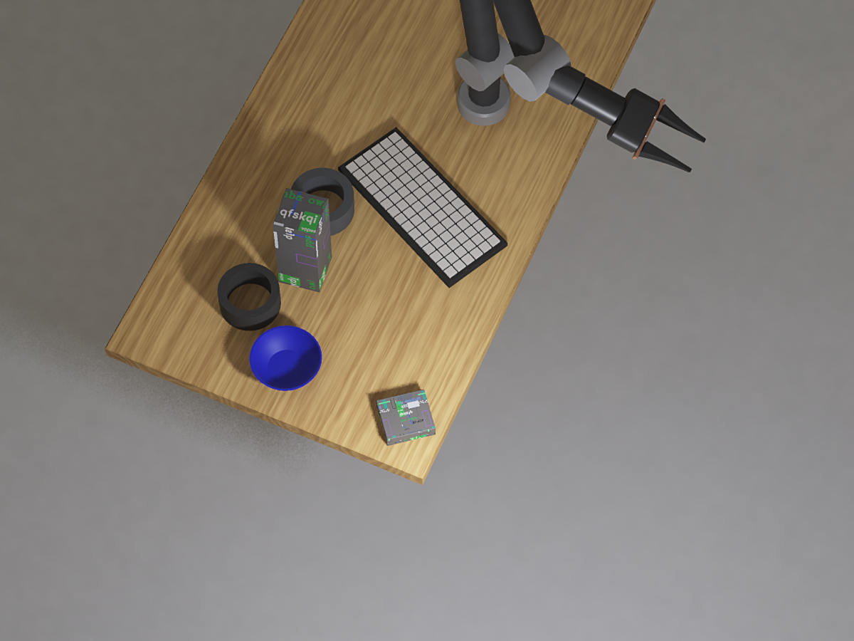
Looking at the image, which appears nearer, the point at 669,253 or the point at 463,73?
the point at 463,73

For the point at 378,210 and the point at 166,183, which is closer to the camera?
the point at 378,210

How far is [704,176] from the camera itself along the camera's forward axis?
4.725m

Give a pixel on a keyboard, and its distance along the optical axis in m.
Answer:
(423, 207), 3.873 m

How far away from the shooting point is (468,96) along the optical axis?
155.78 inches

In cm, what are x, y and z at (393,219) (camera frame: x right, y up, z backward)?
(-5.7, 17.2, -386.5)

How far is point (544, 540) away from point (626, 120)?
1121 mm

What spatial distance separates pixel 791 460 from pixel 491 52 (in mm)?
1124

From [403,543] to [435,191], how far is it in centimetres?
79.3

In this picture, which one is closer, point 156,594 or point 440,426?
point 440,426

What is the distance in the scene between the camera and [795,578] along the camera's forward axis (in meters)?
4.312

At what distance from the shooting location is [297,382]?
3.727 metres

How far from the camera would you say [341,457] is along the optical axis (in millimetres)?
4422

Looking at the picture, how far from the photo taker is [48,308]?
14.993ft

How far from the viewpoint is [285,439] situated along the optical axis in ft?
14.567

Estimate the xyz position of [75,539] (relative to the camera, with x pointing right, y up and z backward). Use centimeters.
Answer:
(-67.5, -42.0, -433.9)

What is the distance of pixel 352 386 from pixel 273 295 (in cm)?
20.1

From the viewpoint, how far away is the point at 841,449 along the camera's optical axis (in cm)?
443.8
